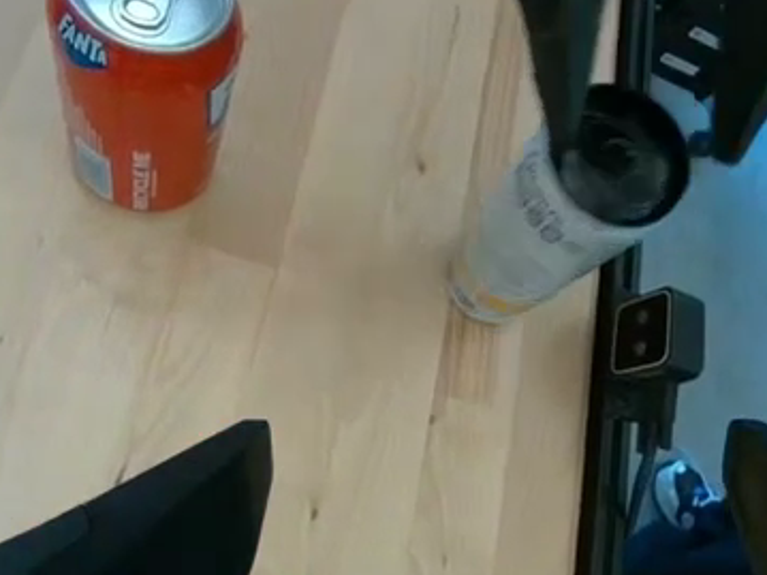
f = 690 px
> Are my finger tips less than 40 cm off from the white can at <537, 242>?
yes
